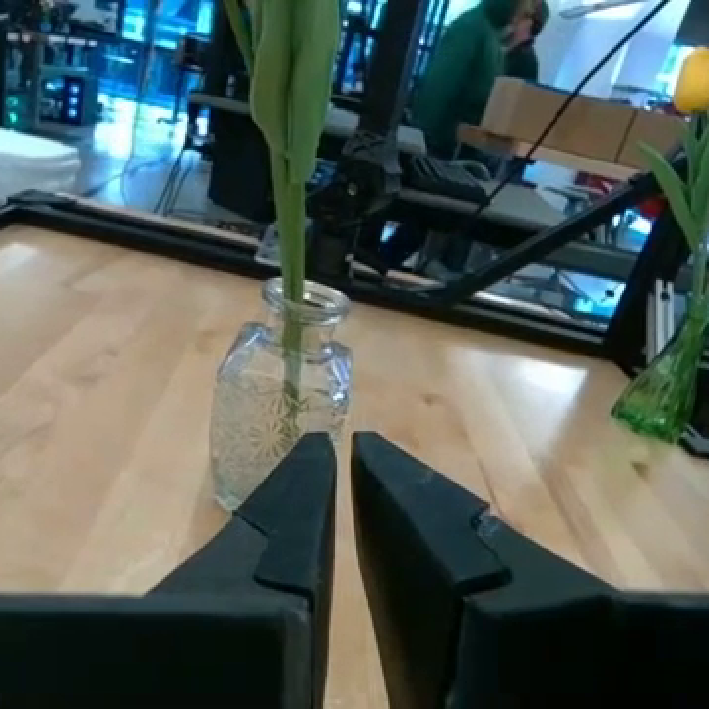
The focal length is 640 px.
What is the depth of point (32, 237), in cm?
71.2
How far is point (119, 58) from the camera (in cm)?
440.4
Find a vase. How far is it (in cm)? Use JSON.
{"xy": [270, 410], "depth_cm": 32.2}
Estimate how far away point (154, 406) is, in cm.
44.6
